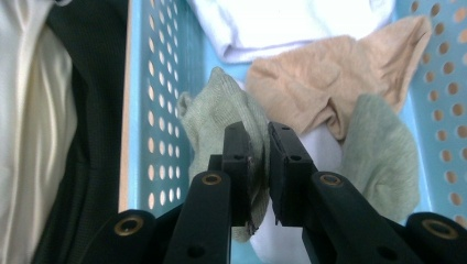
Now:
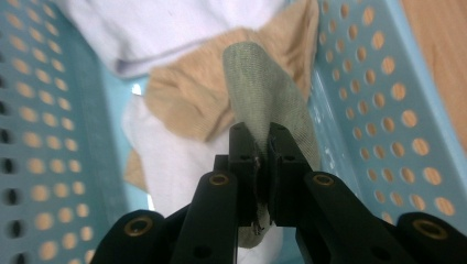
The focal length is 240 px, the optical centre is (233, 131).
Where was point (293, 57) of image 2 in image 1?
[388, 72]
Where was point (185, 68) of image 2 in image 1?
[284, 63]
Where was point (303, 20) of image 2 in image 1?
[409, 38]
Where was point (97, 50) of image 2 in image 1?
[210, 33]
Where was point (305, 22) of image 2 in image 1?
[411, 41]
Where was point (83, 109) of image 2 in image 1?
[185, 83]
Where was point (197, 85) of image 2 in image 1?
[295, 81]
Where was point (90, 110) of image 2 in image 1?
[191, 85]
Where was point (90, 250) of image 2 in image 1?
hidden
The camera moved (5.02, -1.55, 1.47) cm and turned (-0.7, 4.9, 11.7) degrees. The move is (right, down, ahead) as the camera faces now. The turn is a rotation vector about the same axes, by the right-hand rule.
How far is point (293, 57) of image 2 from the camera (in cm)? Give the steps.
In image 1: (388, 72)
Lens distortion: small
Corrected for the turn = (388, 72) rotated by (0.7, -4.9, -11.7) degrees = (347, 45)
Disparity in x = 347 − 293 = 54 px
Pixels from centre = 347 − 233 = 114 px
Depth = (focal length × move right − pixels from centre × move ahead) ÷ disparity = (240 × 5.02 − 114 × 1.47) ÷ 54 = (1204.8 − 167.58) ÷ 54 = 1037.22 ÷ 54 = 19.2 cm
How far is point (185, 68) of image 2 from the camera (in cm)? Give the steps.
In image 1: (284, 63)
Lens distortion: small
Corrected for the turn = (284, 63) rotated by (0.7, -4.9, -11.7) degrees = (248, 54)
Disparity in x = 248 − 185 = 63 px
Pixels from centre = 248 − 233 = 15 px
Depth = (focal length × move right − pixels from centre × move ahead) ÷ disparity = (240 × 5.02 − 15 × 1.47) ÷ 63 = (1204.8 − 22.05) ÷ 63 = 1182.75 ÷ 63 = 18.8 cm
